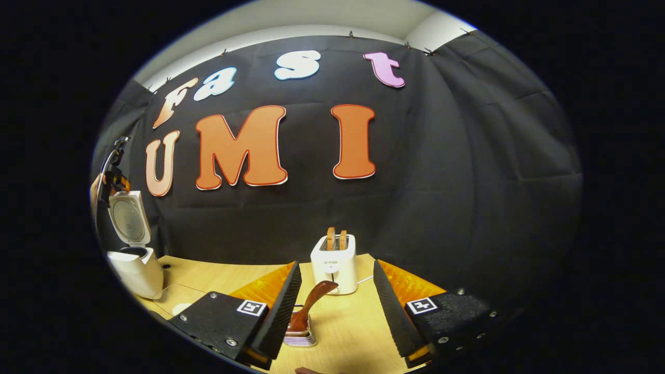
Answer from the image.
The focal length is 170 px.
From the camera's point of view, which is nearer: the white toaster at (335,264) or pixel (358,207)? Depth-wise, of the white toaster at (335,264) and pixel (358,207), the nearer is the white toaster at (335,264).
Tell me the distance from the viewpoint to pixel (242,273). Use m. Pixel (242,273) is at a depth of 0.527m.
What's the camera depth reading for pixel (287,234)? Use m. The depth of pixel (287,234) is 0.588m.
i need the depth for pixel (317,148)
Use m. Pixel (317,148) has a depth from the camera of 0.558m.
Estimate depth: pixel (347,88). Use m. The distance from the camera to pixel (347,88) is 0.552m.
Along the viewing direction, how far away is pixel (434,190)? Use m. In this image, the depth of pixel (434,190) is roughly 0.572m.
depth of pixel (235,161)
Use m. Pixel (235,161) has a depth from the camera of 0.490m.
